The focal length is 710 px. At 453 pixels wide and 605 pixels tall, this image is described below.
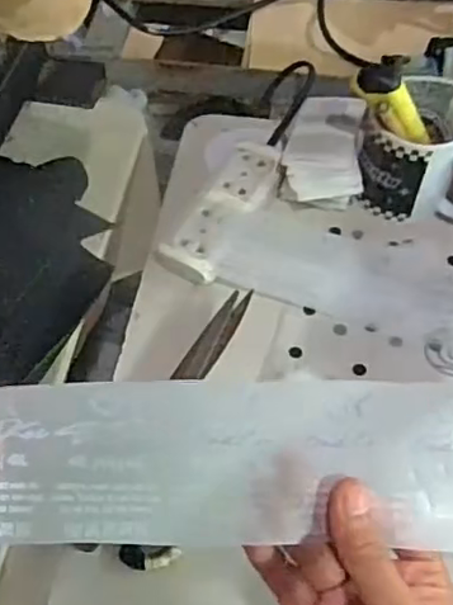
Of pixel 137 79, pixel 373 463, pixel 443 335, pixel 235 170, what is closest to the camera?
pixel 373 463

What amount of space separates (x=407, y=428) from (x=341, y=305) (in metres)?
0.262

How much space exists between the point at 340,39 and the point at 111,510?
0.656 metres

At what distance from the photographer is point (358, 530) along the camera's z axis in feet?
1.105

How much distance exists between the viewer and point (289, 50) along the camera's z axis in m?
0.806

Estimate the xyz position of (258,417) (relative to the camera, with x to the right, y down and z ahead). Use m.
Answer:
(0.014, 0.055, 0.341)

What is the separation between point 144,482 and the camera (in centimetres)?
32.7

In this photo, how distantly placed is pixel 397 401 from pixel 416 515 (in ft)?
0.198

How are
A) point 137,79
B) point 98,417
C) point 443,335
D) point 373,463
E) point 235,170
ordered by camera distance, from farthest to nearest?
1. point 137,79
2. point 235,170
3. point 443,335
4. point 373,463
5. point 98,417

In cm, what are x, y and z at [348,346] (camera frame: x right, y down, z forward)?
(9.7, 3.6, 59.3)

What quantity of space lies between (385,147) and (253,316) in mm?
174

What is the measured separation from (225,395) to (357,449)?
69 millimetres

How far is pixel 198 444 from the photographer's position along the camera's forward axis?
334mm

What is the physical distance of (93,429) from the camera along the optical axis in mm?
318

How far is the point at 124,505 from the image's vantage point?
12.77 inches

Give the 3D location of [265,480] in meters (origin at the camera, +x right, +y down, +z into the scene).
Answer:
(0.018, 0.085, 0.347)

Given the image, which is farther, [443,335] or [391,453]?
[443,335]

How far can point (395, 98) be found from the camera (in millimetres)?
570

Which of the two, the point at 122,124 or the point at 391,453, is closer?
the point at 391,453

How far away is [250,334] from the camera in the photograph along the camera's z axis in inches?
23.33

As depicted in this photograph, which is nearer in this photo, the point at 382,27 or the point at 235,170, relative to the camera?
the point at 235,170

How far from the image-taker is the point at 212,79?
2.525ft
